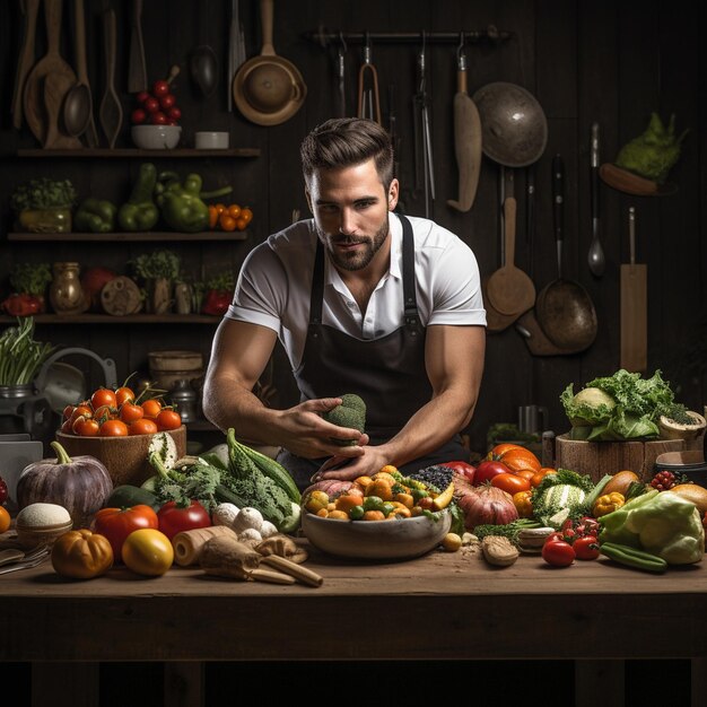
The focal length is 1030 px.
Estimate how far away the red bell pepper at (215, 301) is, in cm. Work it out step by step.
Endpoints: (203, 303), (230, 303)
Actual span: about 13.1 cm
Span in pixels = 230 - 203 = 27 px
Depth = focal length * actual span / span in pixels = 1030 * 13.1 / 27 = 499.7 cm
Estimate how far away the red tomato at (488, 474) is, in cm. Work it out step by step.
Endpoints: (474, 484), (505, 465)
Actual span: about 8.5 cm
Span in pixels = sqrt((505 - 474)^2 + (484 - 465)^2) = 36 px
Depth = focal length * actual span / span in pixels = 1030 * 8.5 / 36 = 243.2 cm
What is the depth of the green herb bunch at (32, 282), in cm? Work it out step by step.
Endpoints: (9, 279), (51, 279)
Actual span: about 20.2 cm
Span in pixels = 51 - 9 = 42 px
Depth = focal length * actual span / span in pixels = 1030 * 20.2 / 42 = 495.4 cm
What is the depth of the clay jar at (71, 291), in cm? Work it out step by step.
Endpoints: (69, 261), (69, 314)
Actual span: about 25.3 cm
Span in pixels = 314 - 261 = 53 px
Depth = focal length * actual span / span in pixels = 1030 * 25.3 / 53 = 491.7 cm
